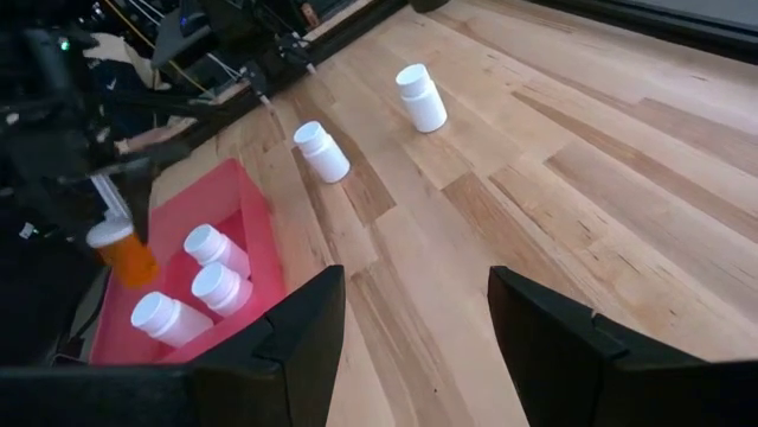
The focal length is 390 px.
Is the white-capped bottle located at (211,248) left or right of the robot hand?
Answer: Left.
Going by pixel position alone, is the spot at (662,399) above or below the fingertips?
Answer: Below.
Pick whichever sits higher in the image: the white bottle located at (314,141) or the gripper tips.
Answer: The white bottle located at (314,141).
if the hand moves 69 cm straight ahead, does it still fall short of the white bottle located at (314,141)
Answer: No.
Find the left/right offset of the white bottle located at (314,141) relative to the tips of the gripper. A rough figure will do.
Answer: 9 cm to the left.
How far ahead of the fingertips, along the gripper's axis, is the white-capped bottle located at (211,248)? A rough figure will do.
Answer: 26 cm.
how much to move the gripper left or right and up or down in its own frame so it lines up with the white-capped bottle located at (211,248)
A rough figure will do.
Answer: 19 cm to the left, 12 cm down.
